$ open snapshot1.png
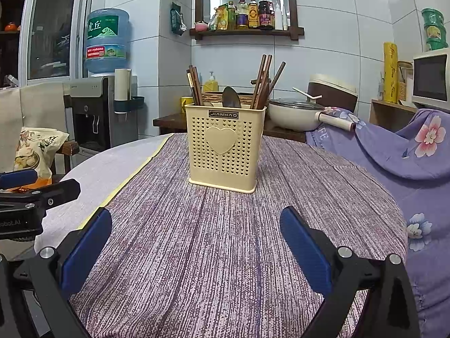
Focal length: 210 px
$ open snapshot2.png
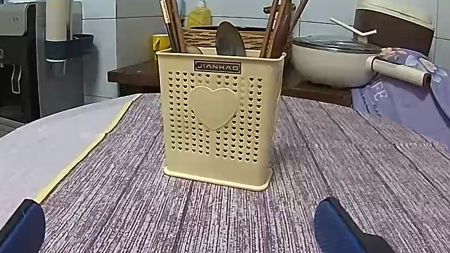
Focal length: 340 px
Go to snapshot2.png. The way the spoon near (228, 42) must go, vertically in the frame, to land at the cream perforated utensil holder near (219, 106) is down.
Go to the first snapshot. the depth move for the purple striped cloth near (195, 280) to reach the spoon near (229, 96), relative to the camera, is farther
